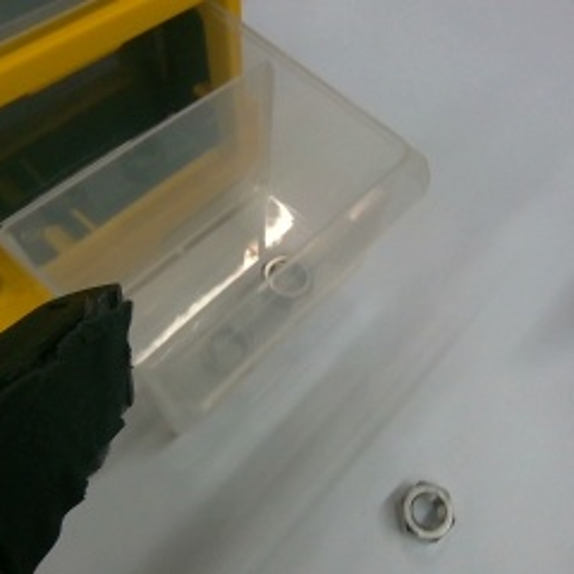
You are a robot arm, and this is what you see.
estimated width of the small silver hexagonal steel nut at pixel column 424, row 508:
2.2 centimeters
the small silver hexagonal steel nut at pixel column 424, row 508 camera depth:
21.7 centimeters
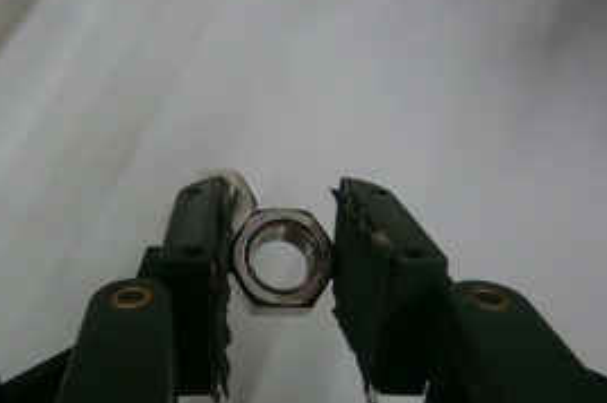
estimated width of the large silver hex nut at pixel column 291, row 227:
1.8 centimeters
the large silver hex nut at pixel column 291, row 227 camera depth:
9.0 centimeters
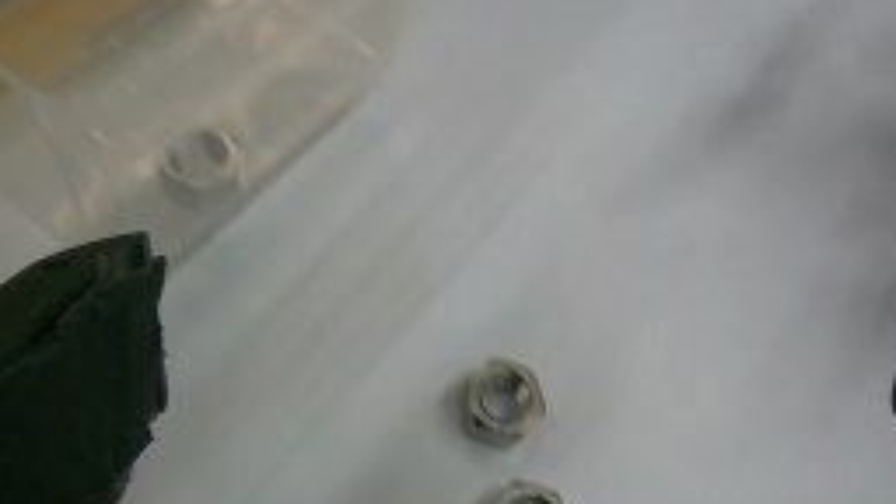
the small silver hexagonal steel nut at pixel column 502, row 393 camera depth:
21.5 centimeters
